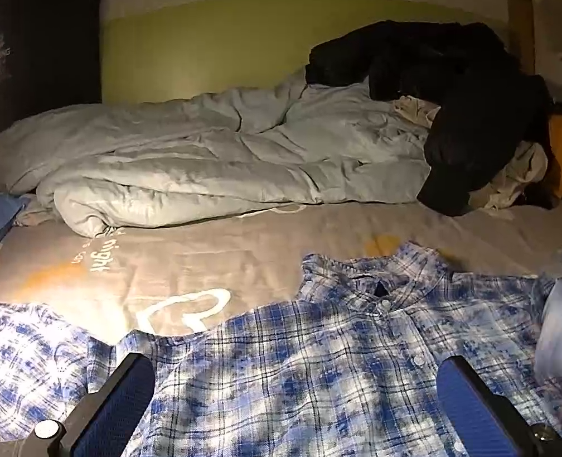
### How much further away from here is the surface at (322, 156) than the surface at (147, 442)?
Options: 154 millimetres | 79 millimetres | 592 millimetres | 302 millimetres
592 millimetres

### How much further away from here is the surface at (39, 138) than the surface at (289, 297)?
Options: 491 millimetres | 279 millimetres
279 millimetres

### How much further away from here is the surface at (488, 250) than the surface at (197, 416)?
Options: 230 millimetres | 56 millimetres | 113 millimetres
230 millimetres

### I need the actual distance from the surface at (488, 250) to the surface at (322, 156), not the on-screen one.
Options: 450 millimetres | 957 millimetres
450 millimetres

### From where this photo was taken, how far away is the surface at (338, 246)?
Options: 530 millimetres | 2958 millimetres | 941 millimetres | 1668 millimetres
530 millimetres

